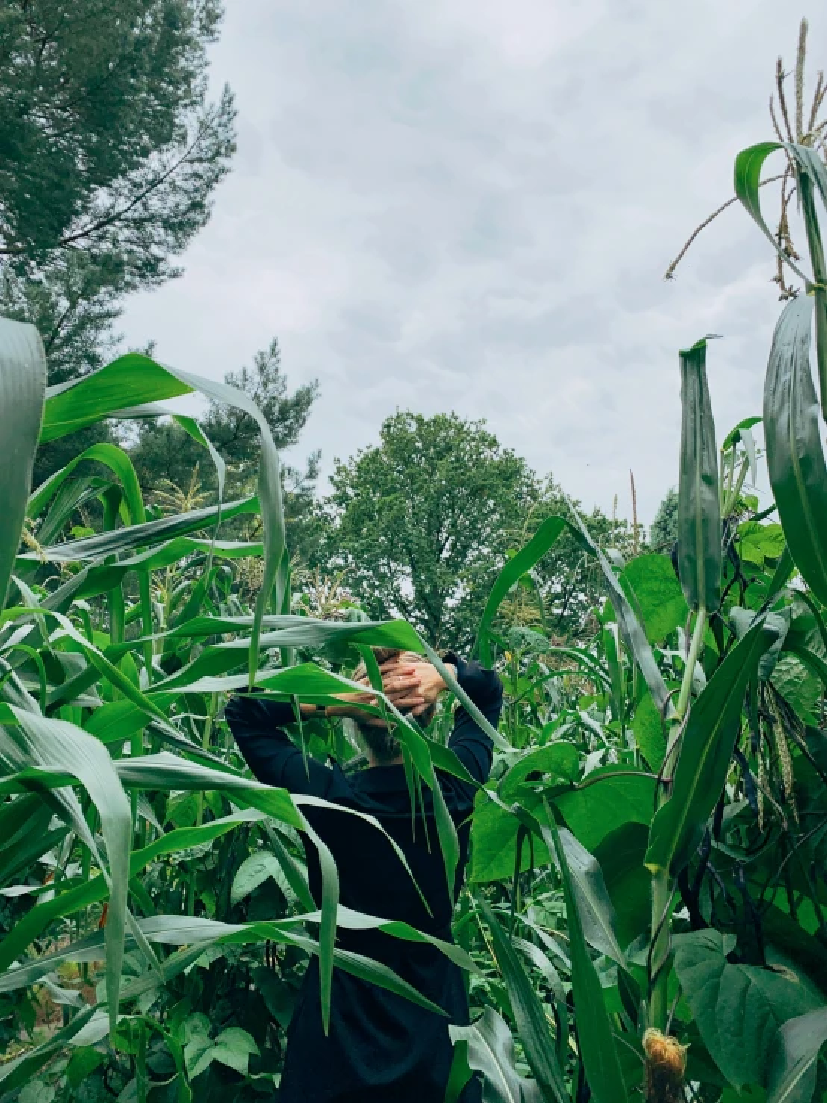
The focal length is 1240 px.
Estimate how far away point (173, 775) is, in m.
1.567
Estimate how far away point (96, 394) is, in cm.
159.4
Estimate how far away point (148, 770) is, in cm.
156.9
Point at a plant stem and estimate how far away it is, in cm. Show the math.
Position in the image: (662, 875)
Edge pixels: (653, 1027), (700, 609)
Size in the image = √((700 - 653)² + (1027 - 609)²) = 421 px
Physical size ≈ 53.0 cm
Distance = focal length · physical size / size in the image = 1240 · 53.0 / 421 = 156.1 cm
